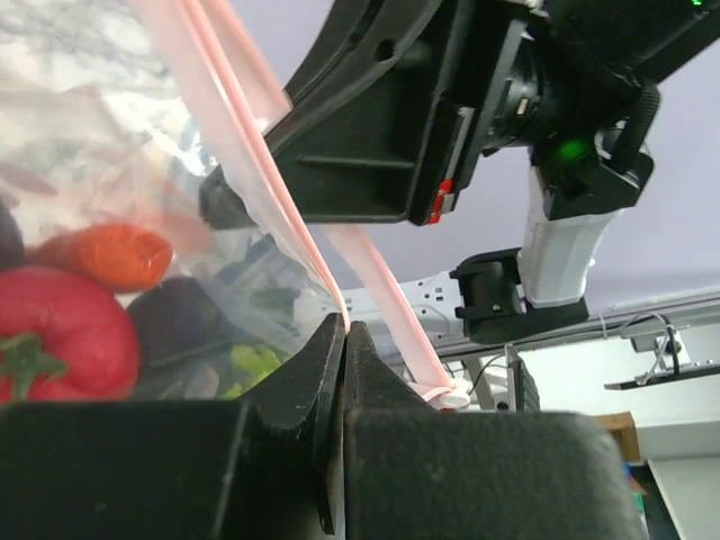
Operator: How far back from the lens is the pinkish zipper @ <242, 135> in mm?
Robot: 128 mm
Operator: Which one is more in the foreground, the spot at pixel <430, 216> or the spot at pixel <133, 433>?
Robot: The spot at pixel <133, 433>
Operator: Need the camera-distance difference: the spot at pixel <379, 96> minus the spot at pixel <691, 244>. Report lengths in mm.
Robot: -515 mm
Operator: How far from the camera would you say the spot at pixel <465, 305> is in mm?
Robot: 492 mm
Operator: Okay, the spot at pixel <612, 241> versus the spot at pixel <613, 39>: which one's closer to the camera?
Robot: The spot at pixel <613, 39>
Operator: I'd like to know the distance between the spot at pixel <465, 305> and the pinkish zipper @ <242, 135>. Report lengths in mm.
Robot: 400 mm
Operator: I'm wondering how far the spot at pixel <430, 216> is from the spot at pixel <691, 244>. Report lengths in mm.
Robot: 689 mm
